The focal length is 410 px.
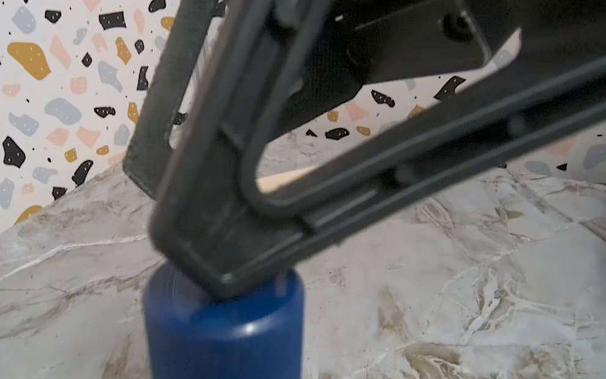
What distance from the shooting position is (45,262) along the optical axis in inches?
18.21

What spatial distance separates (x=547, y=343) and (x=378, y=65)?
0.34 m

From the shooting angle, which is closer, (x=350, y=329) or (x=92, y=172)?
(x=350, y=329)

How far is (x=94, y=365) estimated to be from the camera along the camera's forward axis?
340 mm

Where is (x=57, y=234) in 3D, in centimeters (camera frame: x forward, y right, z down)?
(51.1, -33.4, 5.7)

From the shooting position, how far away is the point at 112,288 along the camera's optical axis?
42.4cm

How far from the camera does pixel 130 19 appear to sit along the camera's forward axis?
69.4 centimetres

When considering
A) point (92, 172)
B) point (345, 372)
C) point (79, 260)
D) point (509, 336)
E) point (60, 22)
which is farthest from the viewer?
point (92, 172)

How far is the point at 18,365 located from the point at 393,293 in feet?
1.21

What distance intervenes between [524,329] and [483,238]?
4.90 inches

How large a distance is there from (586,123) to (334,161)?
3.4 centimetres

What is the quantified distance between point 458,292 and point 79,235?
0.46m

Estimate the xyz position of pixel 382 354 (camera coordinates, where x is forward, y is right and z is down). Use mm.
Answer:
(360, 66, 134)

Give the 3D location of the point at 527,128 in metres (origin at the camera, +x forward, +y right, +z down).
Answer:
(0.064, 0.030, -0.007)

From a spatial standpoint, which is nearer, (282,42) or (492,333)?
(282,42)

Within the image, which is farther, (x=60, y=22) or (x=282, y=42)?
(x=60, y=22)

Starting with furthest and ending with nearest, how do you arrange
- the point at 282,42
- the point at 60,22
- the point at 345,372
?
the point at 60,22, the point at 345,372, the point at 282,42

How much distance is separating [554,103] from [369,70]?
0.272 ft

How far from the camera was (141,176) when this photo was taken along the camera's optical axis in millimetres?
116

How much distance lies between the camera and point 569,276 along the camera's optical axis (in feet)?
1.45

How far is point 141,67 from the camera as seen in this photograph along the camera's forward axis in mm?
731

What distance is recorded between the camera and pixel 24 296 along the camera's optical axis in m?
0.41

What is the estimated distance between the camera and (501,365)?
354 millimetres
